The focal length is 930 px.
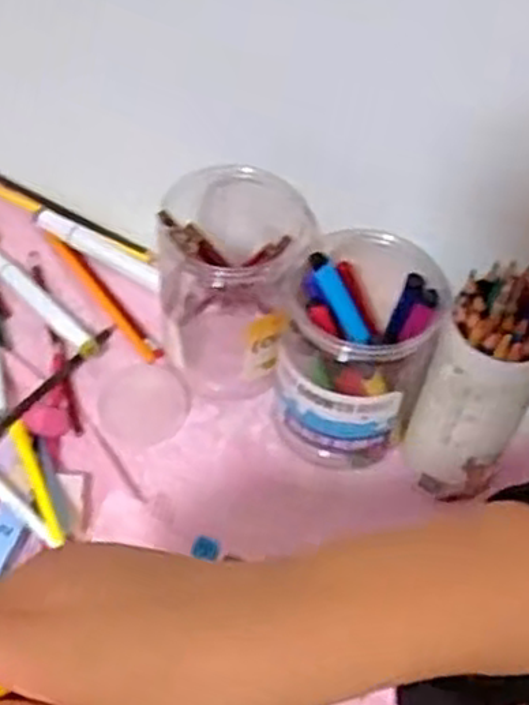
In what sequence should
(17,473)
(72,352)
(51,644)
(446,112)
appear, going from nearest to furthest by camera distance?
1. (51,644)
2. (446,112)
3. (17,473)
4. (72,352)

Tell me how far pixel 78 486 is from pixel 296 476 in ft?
0.52

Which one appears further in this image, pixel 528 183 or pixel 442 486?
pixel 442 486

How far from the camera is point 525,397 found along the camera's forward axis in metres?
0.56

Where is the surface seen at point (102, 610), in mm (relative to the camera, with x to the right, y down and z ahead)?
(-49, 78, 273)

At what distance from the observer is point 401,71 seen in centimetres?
52.9

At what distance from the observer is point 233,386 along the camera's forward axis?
71.5 cm

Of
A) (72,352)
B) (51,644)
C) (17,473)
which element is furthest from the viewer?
(72,352)

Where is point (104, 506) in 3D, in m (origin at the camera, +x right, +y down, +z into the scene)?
(-0.111, 0.106, 0.629)

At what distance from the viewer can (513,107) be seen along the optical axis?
52.6 cm

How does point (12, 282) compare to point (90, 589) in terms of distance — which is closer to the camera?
point (90, 589)

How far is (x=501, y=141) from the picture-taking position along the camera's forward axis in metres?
0.55

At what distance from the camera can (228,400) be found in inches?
27.92

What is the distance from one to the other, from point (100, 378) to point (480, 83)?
0.35 metres

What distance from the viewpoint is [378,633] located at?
28.8cm

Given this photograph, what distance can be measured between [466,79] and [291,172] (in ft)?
0.49

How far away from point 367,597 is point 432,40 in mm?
324

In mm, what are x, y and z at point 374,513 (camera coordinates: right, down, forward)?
(77, 115, 668)

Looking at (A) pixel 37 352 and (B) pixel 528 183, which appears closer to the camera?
(B) pixel 528 183

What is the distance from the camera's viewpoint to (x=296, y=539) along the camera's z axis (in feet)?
2.14

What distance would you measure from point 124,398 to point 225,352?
3.68 inches

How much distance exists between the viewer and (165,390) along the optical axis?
0.70 m

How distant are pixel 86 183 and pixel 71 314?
121mm
